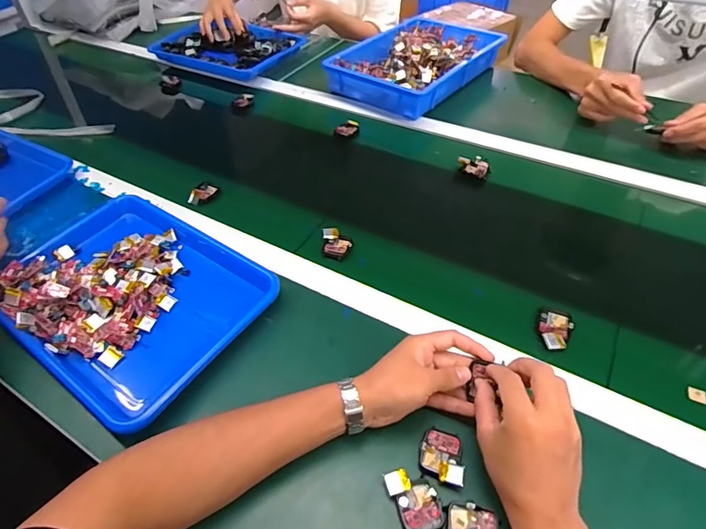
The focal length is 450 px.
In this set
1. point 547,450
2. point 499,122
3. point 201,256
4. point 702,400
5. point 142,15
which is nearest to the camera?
point 547,450

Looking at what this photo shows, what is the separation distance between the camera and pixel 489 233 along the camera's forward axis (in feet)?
4.100

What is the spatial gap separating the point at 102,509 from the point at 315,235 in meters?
0.409

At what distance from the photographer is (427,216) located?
4.618 ft

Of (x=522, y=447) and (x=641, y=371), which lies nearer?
(x=522, y=447)

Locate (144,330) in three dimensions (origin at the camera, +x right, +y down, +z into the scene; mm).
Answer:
(-251, 79, 522)

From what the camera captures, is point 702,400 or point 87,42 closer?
point 702,400

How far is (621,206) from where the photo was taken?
1.143 meters

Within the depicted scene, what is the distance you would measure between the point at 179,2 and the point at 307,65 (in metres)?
0.512

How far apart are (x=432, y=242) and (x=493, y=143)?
0.609 meters

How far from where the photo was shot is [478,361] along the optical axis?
1.498 ft

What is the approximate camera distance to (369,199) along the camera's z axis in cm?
142.2

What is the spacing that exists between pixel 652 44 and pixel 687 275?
49.3cm

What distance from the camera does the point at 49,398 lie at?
51.3 centimetres

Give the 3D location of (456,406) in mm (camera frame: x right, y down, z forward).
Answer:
(102, 143, 460)

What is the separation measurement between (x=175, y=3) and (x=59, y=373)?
45.33 inches

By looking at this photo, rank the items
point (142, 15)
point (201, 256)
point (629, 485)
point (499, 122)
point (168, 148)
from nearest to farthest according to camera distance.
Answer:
point (629, 485) < point (201, 256) < point (499, 122) < point (142, 15) < point (168, 148)

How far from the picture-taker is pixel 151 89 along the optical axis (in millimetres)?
1283

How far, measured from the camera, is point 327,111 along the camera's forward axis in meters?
2.411

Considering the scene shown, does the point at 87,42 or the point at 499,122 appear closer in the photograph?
the point at 499,122

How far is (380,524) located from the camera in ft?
1.320

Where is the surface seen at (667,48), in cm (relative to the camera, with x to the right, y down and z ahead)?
(60.7, -42.1, 92.2)

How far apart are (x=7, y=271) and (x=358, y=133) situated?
0.591 meters
